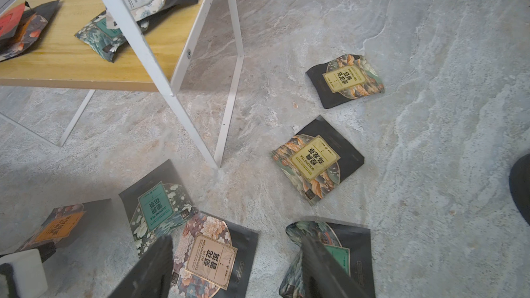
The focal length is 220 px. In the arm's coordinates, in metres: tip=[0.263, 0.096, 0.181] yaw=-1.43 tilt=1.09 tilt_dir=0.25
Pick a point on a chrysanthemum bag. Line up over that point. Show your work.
Chrysanthemum bag: pixel (213, 254)
Going straight down, the gripper lands at: (270, 270)
Gap right in the picture ≈ -0.062 m
Gap up in the picture ≈ 0.014 m
Picture right, in the arm's axes = (cos(yaw), sin(yaw)) = (cos(-1.43), sin(-1.43)) = (0.140, -0.990)
Picture up, in the arm's axes = (-sin(yaw), cos(yaw)) = (0.990, 0.140)
Move = gap right × picture right + gap up × picture up = -0.062 × (0.140, -0.990) + 0.014 × (0.990, 0.140) = (0.005, 0.063) m
New position = tip + move = (0.263, 0.096) + (0.005, 0.063) = (0.268, 0.159) m
Length of the move = √(0.005² + 0.063²) = 0.063 m
Lined up before the move (within 0.02 m)? 0.063 ≥ 0.02, so no
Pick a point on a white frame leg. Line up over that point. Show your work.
White frame leg: pixel (142, 47)
Going straight down, the gripper lands at: (270, 270)
Gap right in the picture ≈ -0.053 m
Gap up in the picture ≈ 0.097 m
Picture right, in the arm's axes = (cos(yaw), sin(yaw)) = (cos(-1.43), sin(-1.43)) = (0.140, -0.990)
Picture up, in the arm's axes = (-sin(yaw), cos(yaw)) = (0.990, 0.140)
Move = gap right × picture right + gap up × picture up = -0.053 × (0.140, -0.990) + 0.097 × (0.990, 0.140) = (0.089, 0.066) m
New position = tip + move = (0.263, 0.096) + (0.089, 0.066) = (0.352, 0.162) m
Length of the move = √(0.089² + 0.066²) = 0.111 m
Lined up before the move (within 0.02 m)? 0.111 ≥ 0.02, so no
